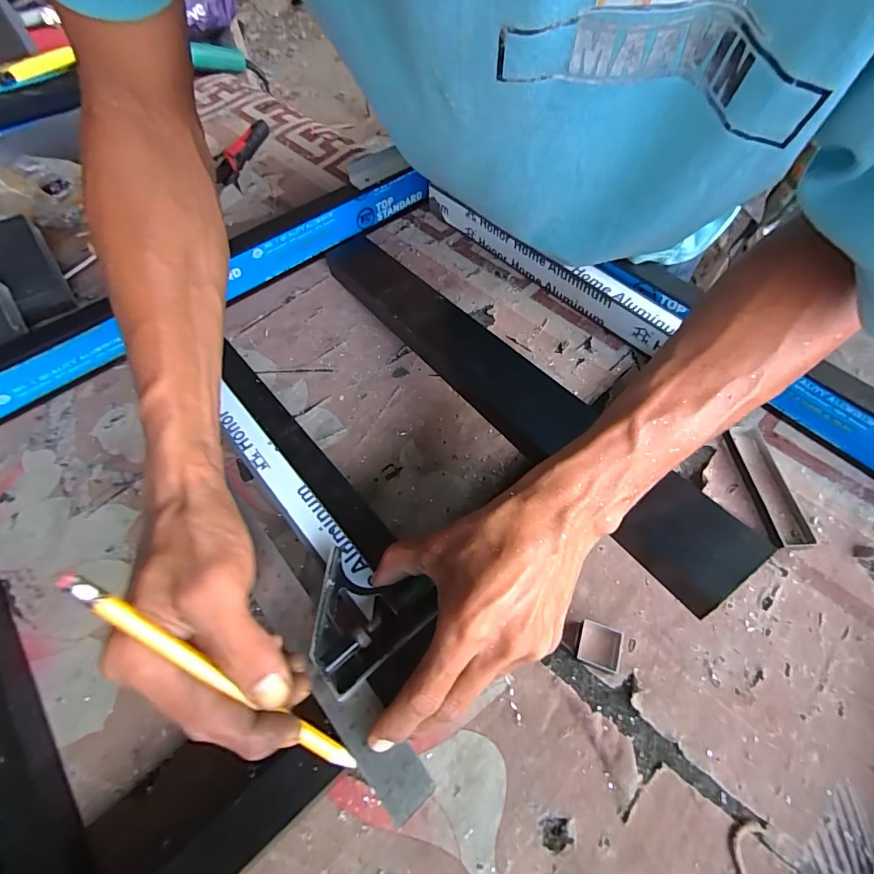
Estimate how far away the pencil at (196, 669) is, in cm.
19.3
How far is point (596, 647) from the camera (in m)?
0.285
